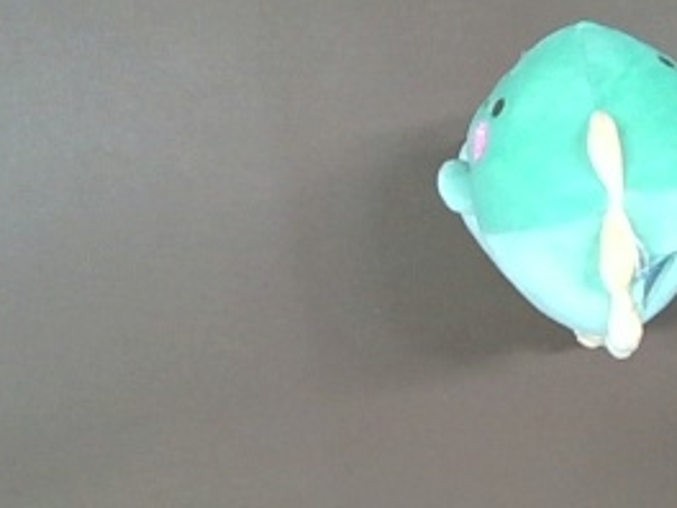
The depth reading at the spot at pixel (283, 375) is 0.580 metres.
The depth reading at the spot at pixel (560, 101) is 0.375 metres.
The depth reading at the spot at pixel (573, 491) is 0.559 metres.
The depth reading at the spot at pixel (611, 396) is 0.549 metres.
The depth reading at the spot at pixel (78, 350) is 0.599 metres.
